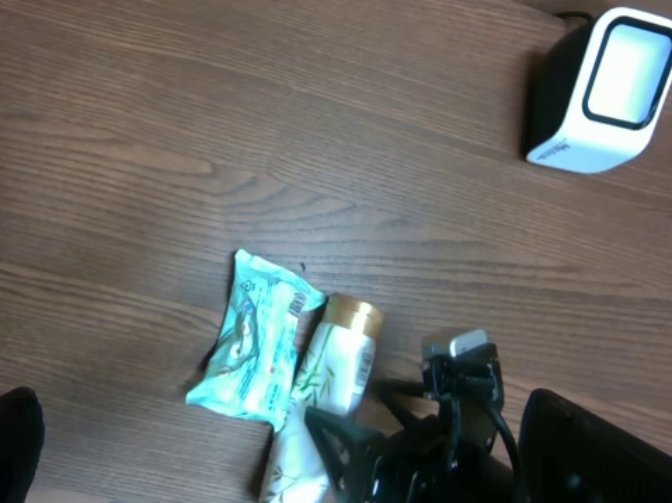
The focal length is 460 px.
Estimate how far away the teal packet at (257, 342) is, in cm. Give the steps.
Actual size ≈ 12.3 cm
Endpoints: (232, 416), (283, 269)
Apparent size = √((283 - 232)² + (416 - 269)²) = 156 px
Depth = focal length · actual size / apparent size = 460 · 12.3 / 156 = 36.3 cm
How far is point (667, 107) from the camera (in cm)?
48.6
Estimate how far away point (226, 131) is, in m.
0.40
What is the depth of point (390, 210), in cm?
41.8
